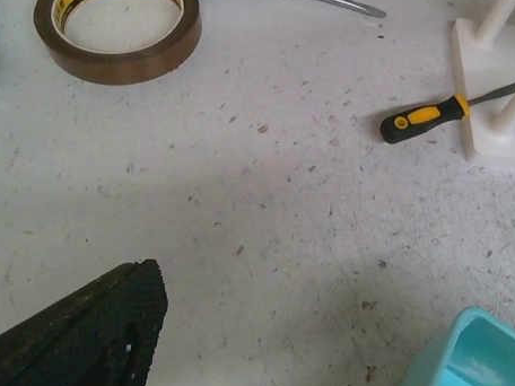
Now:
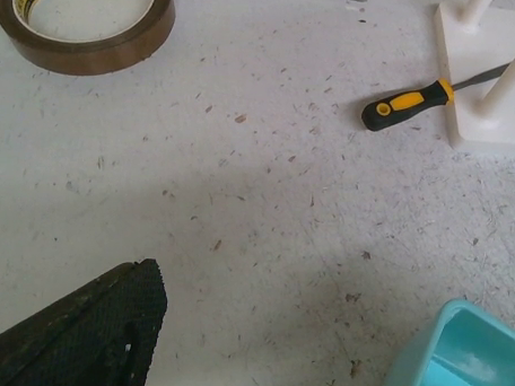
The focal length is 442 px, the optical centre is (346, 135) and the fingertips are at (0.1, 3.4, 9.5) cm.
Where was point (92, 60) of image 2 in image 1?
[123, 70]
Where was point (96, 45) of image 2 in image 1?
[127, 57]
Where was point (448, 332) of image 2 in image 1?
[463, 340]
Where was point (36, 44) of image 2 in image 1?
[72, 55]
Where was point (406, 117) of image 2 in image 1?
[423, 130]
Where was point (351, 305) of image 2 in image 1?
[367, 312]
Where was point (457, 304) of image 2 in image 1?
[473, 312]
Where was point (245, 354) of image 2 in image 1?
[265, 357]
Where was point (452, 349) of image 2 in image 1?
[466, 358]
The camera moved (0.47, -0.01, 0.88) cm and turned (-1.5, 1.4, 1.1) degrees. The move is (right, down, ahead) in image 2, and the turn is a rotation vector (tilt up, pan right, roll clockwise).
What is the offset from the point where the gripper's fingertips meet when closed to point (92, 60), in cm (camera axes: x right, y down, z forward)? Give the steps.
Match in image 1: (123, 70)
Lens distortion: small, but there's too little parallax to triangulate reliably
Depth ≈ 25.4 cm
Right of the camera ≈ -14.8 cm
Down from the camera ≈ -4.4 cm
From the fingertips = (right, down, depth) − fingertips = (-14.8, -4.4, 25.4) − (0.1, 3.4, 9.5) = (-14.9, -7.8, 15.9) cm
Between the fingers? no
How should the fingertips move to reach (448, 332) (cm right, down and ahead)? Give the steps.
Match in image 1: (463, 340)
Lens distortion: small
With the camera's turn undone = (463, 340) rotated by (1.5, -1.4, -1.1) degrees = (454, 323)
Disparity in y = 323 − 332 = -9 px, too small to triangulate
Depth ≈ 17.9 cm
Right of the camera = (x − centre x) × depth ÷ focal length = (448 − 346) × 17.9 ÷ 442 = 4.1 cm
Down from the camera = (y − centre y) × depth ÷ focal length = (332 − 135) × 17.9 ÷ 442 = 8.0 cm
From the fingertips = (right, down, depth) − fingertips = (4.1, 8.0, 17.9) − (0.1, 3.4, 9.5) = (4.0, 4.6, 8.4) cm
Between the fingers? no
